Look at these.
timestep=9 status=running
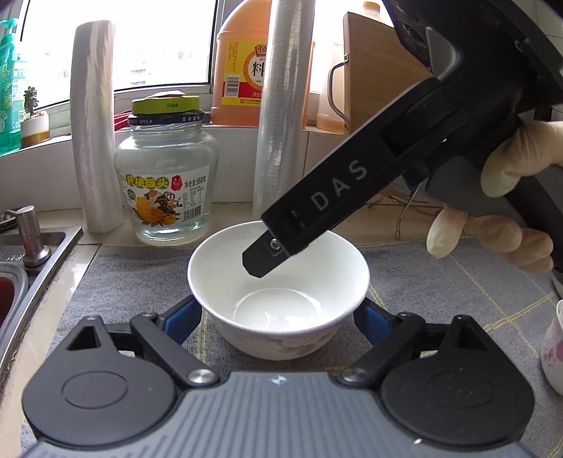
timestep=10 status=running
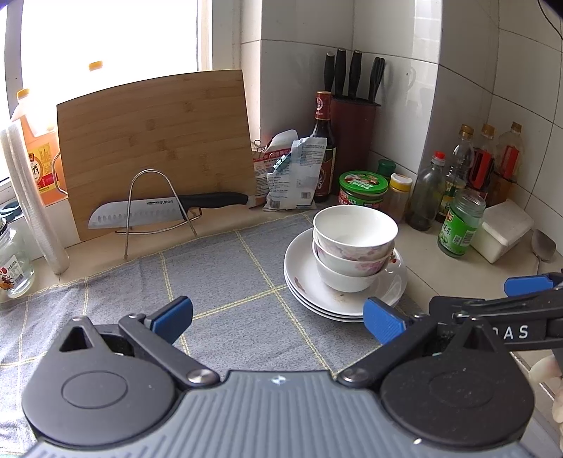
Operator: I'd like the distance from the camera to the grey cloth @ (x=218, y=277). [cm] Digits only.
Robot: 39.6
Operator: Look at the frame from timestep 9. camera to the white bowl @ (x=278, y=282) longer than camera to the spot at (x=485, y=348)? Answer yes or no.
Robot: Yes.
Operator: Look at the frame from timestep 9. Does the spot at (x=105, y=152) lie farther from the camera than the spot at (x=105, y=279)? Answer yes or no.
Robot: Yes.
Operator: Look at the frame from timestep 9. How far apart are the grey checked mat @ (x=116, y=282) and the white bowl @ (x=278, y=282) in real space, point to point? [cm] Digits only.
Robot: 14.0
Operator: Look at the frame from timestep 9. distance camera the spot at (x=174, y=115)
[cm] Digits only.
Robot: 20.7
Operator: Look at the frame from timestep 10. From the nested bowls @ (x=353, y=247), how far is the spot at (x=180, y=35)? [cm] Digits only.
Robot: 62.8
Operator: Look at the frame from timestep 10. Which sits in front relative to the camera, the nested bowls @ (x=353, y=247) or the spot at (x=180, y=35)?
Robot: nested bowls @ (x=353, y=247)
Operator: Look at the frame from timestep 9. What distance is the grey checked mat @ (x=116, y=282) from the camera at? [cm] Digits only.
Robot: 19.4
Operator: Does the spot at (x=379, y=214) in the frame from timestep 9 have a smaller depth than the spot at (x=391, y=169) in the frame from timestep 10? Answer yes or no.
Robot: Yes.
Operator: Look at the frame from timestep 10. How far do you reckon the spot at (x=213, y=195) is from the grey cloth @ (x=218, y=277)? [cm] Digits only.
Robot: 14.5
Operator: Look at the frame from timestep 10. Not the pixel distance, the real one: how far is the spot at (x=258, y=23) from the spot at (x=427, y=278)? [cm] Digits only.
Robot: 59.1
